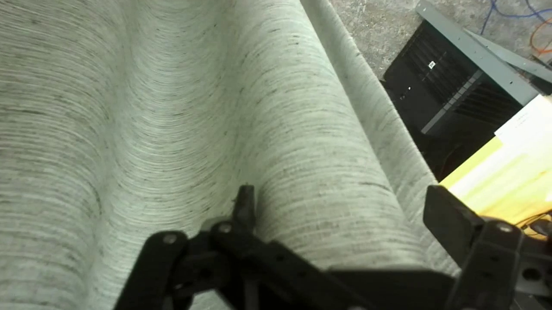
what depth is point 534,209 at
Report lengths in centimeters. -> ~131.6 centimeters.
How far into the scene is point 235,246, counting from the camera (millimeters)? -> ~104 millimeters.
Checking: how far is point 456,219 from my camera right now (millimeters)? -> ~131 millimeters.
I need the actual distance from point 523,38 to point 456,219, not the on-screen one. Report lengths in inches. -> ~79.1 inches.
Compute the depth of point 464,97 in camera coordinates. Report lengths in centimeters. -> ~121.7 centimeters.
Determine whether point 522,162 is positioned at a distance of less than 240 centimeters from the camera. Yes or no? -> Yes.
